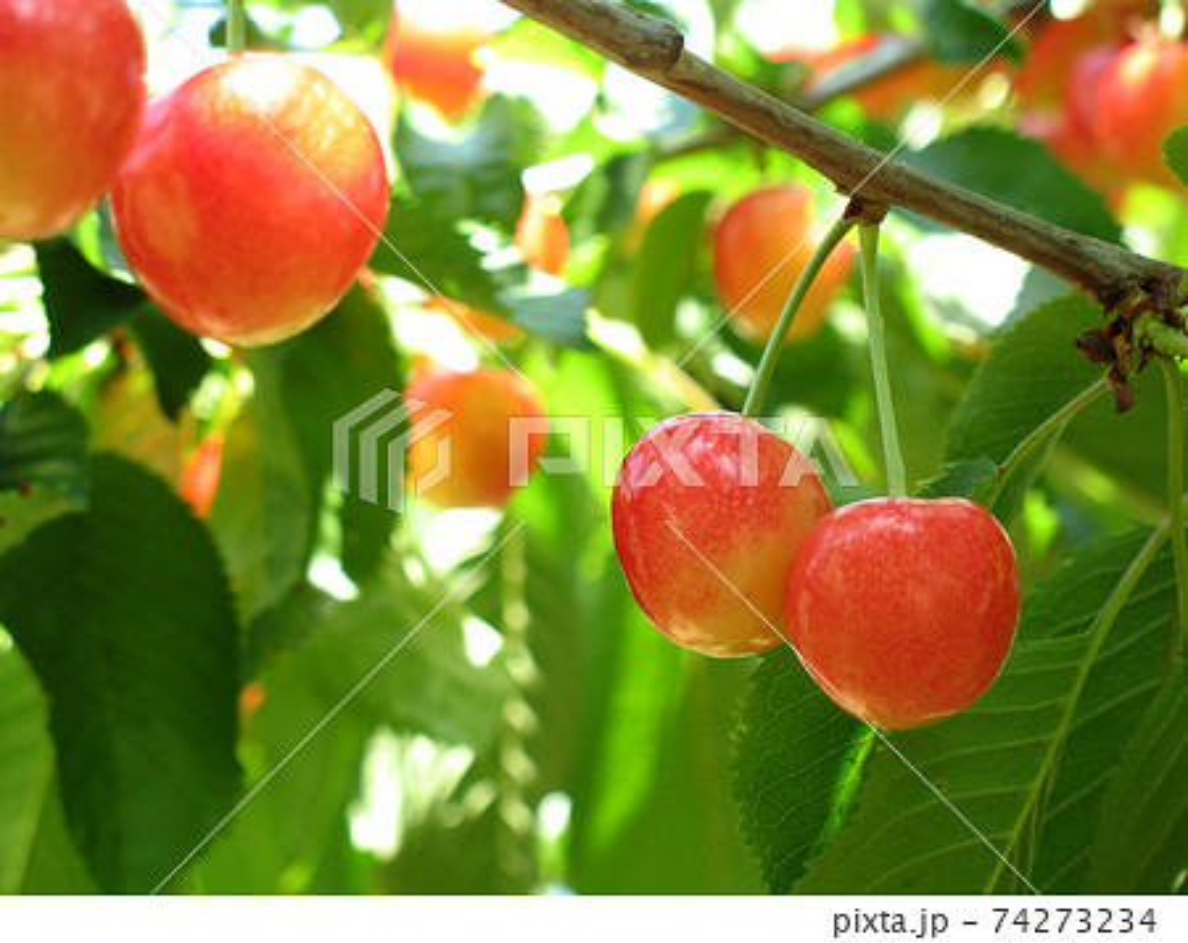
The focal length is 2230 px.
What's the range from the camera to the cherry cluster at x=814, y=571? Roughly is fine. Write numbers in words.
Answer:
twenty-one centimetres
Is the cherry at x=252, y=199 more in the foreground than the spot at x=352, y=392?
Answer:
yes
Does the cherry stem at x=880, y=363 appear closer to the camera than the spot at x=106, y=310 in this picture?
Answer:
yes
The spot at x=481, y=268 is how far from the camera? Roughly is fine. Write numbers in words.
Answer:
twenty-nine centimetres
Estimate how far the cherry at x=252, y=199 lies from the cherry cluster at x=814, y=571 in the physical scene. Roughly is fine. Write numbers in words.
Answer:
six centimetres
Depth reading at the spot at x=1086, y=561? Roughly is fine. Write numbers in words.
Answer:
twenty-seven centimetres
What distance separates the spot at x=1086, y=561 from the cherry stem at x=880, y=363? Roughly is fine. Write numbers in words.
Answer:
six centimetres
